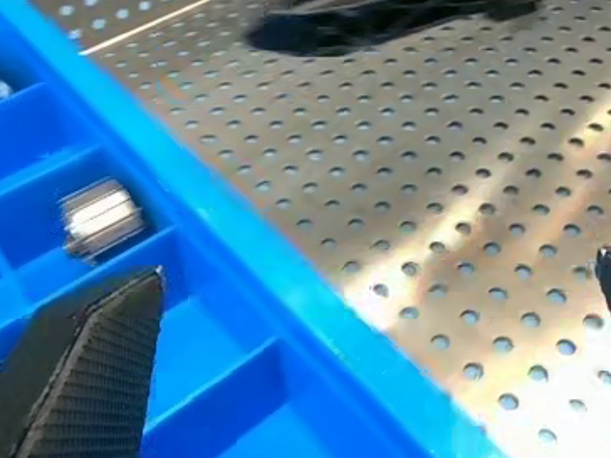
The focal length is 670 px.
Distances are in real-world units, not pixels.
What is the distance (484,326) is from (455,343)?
0.016 m

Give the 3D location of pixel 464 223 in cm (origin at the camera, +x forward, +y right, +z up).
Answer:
(32.2, 7.8, 0.2)

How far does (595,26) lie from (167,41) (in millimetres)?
294

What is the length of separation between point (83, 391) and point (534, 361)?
229mm

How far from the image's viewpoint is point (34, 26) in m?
0.294

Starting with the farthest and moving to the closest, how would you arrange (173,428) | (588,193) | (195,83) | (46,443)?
(195,83) → (588,193) → (173,428) → (46,443)

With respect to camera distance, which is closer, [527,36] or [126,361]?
[126,361]

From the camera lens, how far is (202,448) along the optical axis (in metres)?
0.224

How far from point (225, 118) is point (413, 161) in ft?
0.383

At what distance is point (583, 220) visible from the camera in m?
0.314

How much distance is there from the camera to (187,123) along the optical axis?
39.2 cm

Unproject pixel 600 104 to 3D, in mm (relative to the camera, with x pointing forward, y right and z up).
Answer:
(372, 171, 72)

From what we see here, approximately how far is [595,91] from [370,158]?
0.146 m

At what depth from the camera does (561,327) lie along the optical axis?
27.8 centimetres

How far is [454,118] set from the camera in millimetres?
372

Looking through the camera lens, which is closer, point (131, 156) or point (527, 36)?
point (131, 156)

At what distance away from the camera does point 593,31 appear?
42.2 cm

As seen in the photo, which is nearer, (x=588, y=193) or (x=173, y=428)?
(x=173, y=428)

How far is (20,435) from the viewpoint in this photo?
6.5cm

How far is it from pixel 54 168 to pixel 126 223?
36mm

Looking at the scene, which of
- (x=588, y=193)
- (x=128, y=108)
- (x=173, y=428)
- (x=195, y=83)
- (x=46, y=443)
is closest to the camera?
(x=46, y=443)

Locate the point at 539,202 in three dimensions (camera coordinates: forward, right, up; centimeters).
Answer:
(32.5, 11.7, 1.3)

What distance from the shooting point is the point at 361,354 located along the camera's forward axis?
17.4 cm
